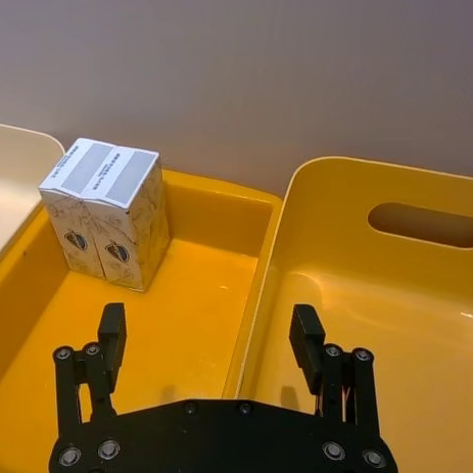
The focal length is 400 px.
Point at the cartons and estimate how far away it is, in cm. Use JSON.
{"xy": [105, 211], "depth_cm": 26.9}
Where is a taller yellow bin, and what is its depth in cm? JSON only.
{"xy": [387, 297], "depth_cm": 32.3}
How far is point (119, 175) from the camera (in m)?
0.280
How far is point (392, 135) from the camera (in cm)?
25.4
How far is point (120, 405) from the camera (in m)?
0.281
